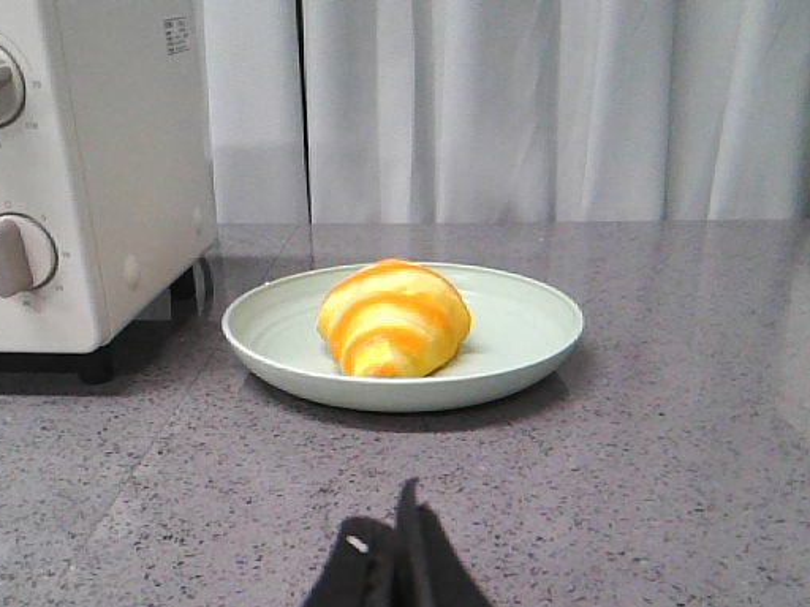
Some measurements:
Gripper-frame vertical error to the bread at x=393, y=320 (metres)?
The TCP, moving up or down in the gripper's own frame to center on the bread at x=393, y=320, needs to go 0.05 m down.
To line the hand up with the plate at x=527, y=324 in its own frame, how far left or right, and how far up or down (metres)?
Move the gripper 0.08 m right and 0.07 m down.
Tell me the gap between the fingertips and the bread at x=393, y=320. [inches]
I'd put it at 11 in.
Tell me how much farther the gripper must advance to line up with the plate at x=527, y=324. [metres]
Roughly 0.34 m ahead of the tips.
